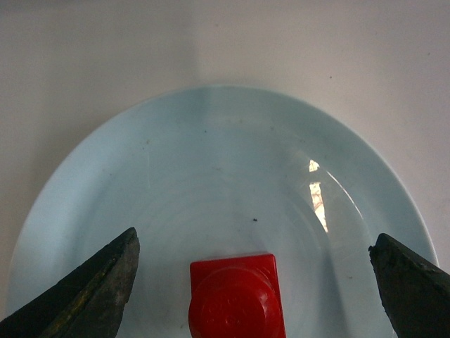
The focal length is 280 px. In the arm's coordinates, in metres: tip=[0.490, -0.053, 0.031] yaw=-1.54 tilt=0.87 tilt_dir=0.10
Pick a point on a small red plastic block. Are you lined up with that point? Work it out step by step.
Small red plastic block: at (237, 296)
Where the gripper would land if lowered straight down: (255, 246)
Gap right in the image ≈ -0.006 m
Gap up in the image ≈ -0.019 m
Image right, in the arm's axes = (cos(yaw), sin(yaw)) = (cos(-1.54), sin(-1.54)) = (0.031, -1.000)
Image up, in the arm's axes = (-sin(yaw), cos(yaw)) = (1.000, 0.031)
Move = gap right × image right + gap up × image up = -0.006 × (0.031, -1.000) + (-0.019) × (1.000, 0.031) = (-0.019, 0.005) m
New position = tip + move = (0.490, -0.053) + (-0.019, 0.005) = (0.471, -0.048) m
Length of the move = √((-0.019)² + 0.005²) = 0.01965 m
Lined up (within 0.02 m)? 0.01965 < 0.02, so yes
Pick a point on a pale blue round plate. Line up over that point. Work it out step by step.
Pale blue round plate: at (211, 162)
Where the gripper would land if lowered straight down: (255, 246)
Gap right in the image ≈ -0.023 m
Gap up in the image ≈ 0.042 m
Image right, in the arm's axes = (cos(yaw), sin(yaw)) = (cos(-1.54), sin(-1.54)) = (0.031, -1.000)
Image up, in the arm's axes = (-sin(yaw), cos(yaw)) = (1.000, 0.031)
Move = gap right × image right + gap up × image up = -0.023 × (0.031, -1.000) + 0.042 × (1.000, 0.031) = (0.041, 0.024) m
New position = tip + move = (0.490, -0.053) + (0.041, 0.024) = (0.531, -0.029) m
Length of the move = √(0.041² + 0.024²) = 0.048 m
Lined up already (within 0.02 m)? 0.048 ≥ 0.02, so no
